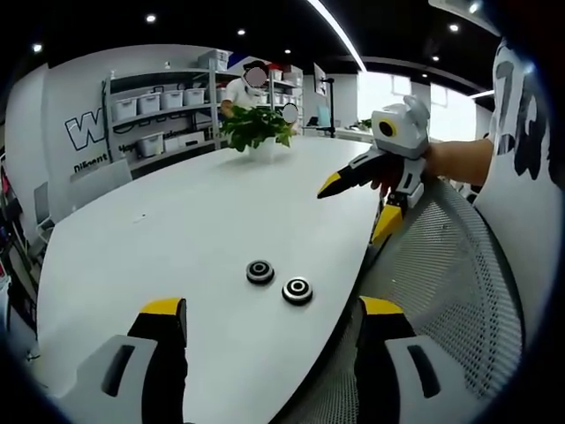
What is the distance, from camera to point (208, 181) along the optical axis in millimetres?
722

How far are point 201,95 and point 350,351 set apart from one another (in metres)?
2.78

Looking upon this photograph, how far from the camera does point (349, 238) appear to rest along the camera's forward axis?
0.37m

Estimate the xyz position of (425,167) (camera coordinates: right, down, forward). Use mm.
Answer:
(193, -63, 185)

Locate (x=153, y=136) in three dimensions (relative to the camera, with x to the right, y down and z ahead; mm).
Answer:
(-1579, -988, 1803)

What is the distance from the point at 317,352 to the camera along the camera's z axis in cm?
18.0

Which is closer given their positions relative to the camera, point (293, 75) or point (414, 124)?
point (414, 124)

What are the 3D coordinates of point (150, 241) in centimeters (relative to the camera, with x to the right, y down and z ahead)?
(-31.3, 6.4, 37.5)

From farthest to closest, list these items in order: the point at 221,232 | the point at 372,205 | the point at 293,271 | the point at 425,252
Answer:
the point at 372,205 > the point at 221,232 > the point at 293,271 > the point at 425,252

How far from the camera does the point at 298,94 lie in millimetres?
4076

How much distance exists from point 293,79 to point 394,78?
287.5 centimetres

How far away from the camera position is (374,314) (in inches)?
3.09

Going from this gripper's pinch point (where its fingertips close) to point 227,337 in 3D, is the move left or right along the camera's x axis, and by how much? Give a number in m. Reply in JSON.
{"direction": "left", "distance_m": 0.071}

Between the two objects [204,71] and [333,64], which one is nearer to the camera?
[204,71]

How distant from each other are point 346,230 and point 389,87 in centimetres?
556.0

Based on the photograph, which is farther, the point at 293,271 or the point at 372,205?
the point at 372,205

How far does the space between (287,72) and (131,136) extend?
3.81 m

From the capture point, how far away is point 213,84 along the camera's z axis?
203.6 cm

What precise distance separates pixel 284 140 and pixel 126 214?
2.514ft

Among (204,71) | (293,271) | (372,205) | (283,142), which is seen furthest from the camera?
(204,71)

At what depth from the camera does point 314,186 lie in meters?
0.62

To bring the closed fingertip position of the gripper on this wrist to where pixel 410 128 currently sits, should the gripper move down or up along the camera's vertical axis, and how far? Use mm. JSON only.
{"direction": "up", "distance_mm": 162}

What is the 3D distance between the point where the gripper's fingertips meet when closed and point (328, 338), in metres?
0.14

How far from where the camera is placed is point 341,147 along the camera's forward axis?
1.31 metres

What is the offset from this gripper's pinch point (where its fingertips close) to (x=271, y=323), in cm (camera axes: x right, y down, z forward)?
(-1.4, 8.7, 10.5)

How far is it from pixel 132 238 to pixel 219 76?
296.5 centimetres

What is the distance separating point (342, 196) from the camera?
55.0 cm
